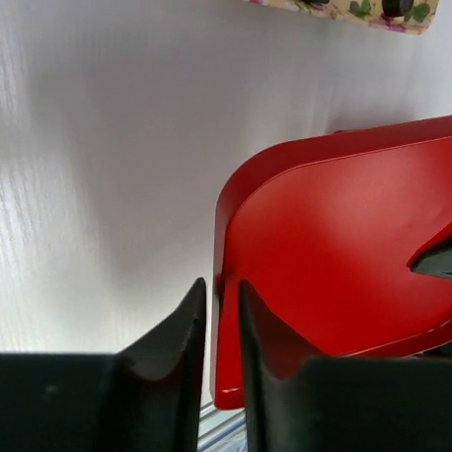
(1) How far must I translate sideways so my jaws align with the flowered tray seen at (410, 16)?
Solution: The horizontal offset in the image from the tool tip to the flowered tray is 172 mm to the right.
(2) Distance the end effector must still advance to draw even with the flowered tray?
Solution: Along where the gripper points, the separation between its tips and the flowered tray is 300 mm.
